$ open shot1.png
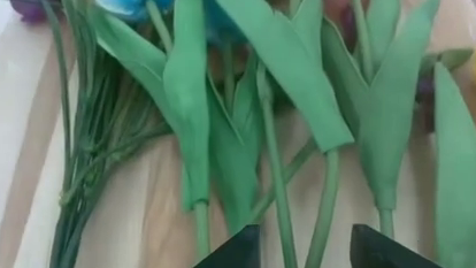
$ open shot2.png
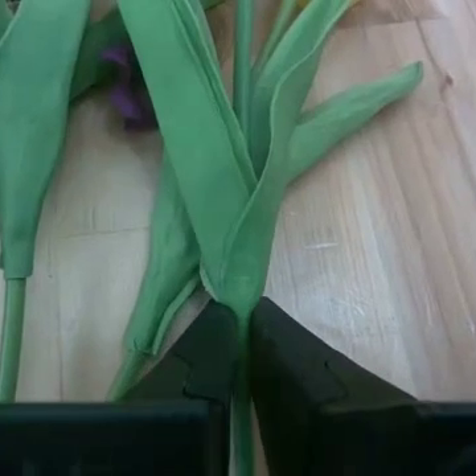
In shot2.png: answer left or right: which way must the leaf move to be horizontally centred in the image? right
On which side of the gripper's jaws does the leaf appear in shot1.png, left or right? right
